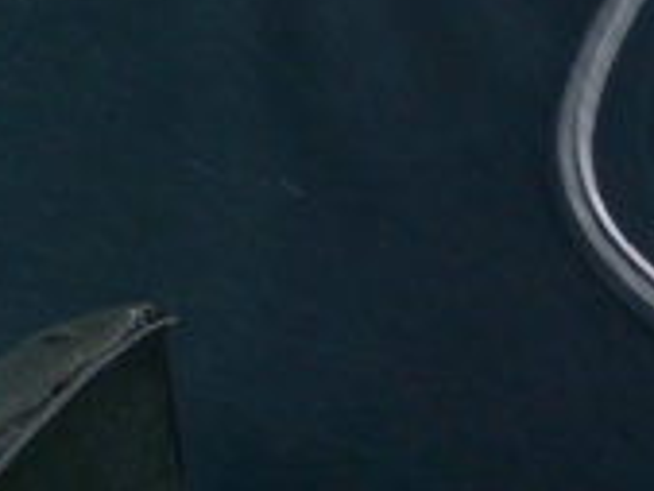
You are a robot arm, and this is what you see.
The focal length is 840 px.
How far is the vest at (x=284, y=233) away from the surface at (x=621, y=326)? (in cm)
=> 7.5cm
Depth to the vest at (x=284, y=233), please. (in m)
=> 0.188m
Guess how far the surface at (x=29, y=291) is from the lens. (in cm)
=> 18.4cm
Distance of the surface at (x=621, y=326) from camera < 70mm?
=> nope
